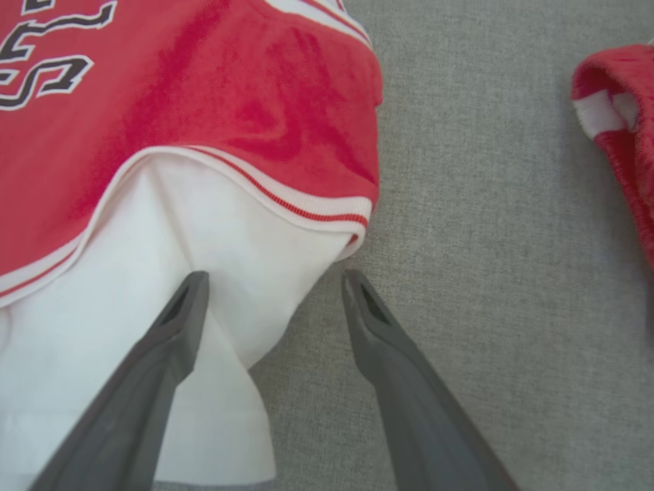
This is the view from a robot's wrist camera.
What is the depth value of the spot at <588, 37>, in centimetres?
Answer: It's about 16.8 cm away.
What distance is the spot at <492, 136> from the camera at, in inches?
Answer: Approximately 5.8 in.
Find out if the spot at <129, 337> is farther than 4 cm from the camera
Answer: Yes.
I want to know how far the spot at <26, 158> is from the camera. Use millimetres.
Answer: 119 mm from the camera.
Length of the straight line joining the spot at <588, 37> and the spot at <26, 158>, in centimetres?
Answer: 25.8 cm
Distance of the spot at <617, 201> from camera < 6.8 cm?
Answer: No.
